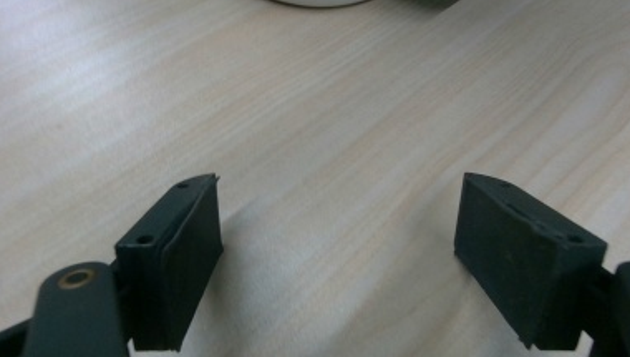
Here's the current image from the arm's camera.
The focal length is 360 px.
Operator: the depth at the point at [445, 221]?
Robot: 11.5 centimeters
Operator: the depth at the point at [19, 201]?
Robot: 11.3 centimeters
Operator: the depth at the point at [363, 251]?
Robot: 10.9 centimeters
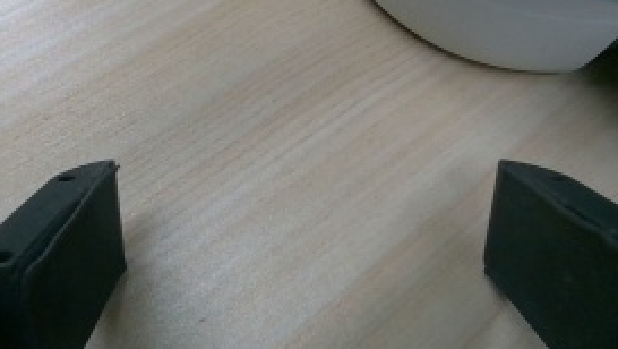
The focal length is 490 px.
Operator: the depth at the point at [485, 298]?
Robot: 12.6 centimeters
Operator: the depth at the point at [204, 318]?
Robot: 11.4 centimeters
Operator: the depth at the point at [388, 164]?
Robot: 13.7 centimeters
